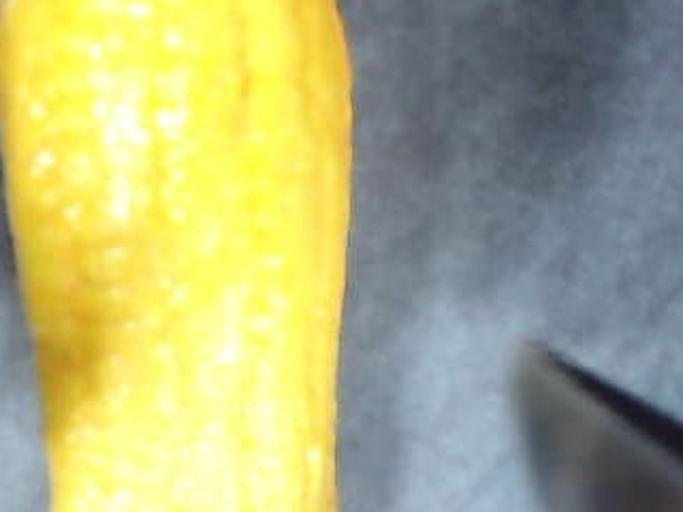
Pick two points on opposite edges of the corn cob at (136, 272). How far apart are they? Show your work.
Physical size: about 3.9 cm
Edges: (20, 277), (347, 264)
Size in pixels = sqrt((347 - 20)^2 + (277 - 264)^2) = 327 px
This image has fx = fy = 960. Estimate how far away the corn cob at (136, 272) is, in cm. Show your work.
Depth = focal length * physical size / size in pixels = 960 * 3.9 / 327 = 11.4 cm
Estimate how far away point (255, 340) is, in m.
0.109
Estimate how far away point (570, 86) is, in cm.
13.8
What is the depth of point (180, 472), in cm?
11.2
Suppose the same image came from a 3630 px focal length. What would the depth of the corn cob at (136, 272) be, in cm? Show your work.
Depth = focal length * physical size / size in pixels = 3630 * 3.9 / 327 = 43.3 cm
